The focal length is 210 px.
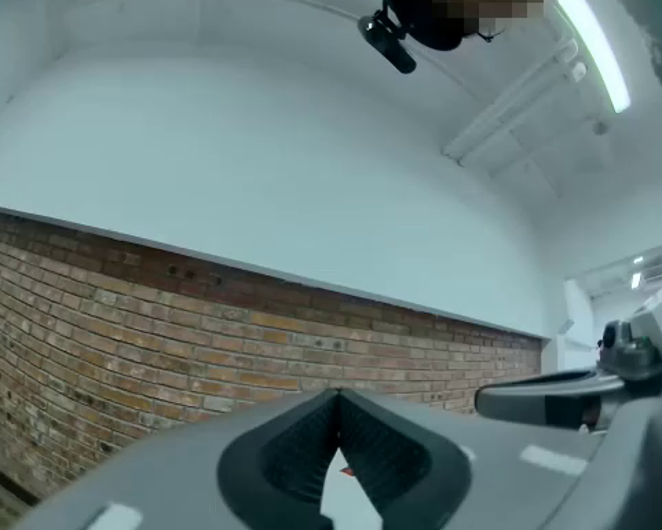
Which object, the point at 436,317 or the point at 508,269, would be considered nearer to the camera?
the point at 436,317

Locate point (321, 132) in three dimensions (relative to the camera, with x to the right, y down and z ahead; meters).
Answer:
(-0.056, -0.721, 1.052)

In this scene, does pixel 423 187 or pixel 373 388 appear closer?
pixel 373 388

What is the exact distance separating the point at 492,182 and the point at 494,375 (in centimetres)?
190.9

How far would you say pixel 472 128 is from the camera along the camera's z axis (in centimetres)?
133.2

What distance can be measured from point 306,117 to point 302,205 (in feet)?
2.05

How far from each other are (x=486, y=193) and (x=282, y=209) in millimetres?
1899

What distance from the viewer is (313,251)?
0.79 m

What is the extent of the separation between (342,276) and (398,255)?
32.0 centimetres

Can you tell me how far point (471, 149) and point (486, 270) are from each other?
1108 mm

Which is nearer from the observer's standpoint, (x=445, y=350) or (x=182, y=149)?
(x=182, y=149)

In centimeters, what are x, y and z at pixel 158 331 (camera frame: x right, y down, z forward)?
(-64.0, 22.6, 62.0)

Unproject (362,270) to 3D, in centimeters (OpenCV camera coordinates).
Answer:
(12.9, 2.2, 84.4)

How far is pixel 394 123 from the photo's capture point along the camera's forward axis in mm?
1398

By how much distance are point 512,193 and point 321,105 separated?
243.0 cm

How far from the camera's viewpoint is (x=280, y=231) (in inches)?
30.35

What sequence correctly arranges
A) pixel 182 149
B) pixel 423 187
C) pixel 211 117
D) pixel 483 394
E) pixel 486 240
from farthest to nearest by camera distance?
pixel 486 240
pixel 423 187
pixel 211 117
pixel 182 149
pixel 483 394

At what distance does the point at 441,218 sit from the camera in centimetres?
118.3

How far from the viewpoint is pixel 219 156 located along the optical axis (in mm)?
790

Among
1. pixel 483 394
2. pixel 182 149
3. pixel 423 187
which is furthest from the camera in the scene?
pixel 423 187

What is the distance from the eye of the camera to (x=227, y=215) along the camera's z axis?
0.72 m

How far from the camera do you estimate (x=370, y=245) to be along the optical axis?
2.963ft

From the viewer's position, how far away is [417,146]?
4.578ft
